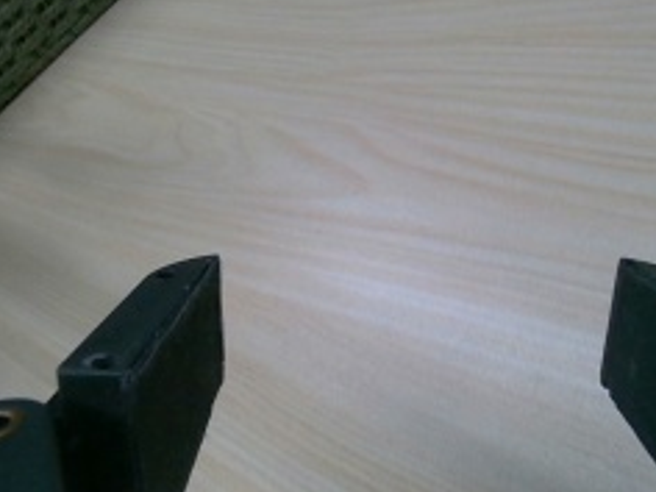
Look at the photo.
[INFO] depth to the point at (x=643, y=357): 0.086 metres.
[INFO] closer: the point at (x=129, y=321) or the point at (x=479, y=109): The point at (x=129, y=321).
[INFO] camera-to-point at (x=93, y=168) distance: 0.300 metres.
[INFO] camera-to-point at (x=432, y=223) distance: 0.198 metres.
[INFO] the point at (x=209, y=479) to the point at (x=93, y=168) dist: 0.183 metres.
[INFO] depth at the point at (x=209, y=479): 0.174 metres.
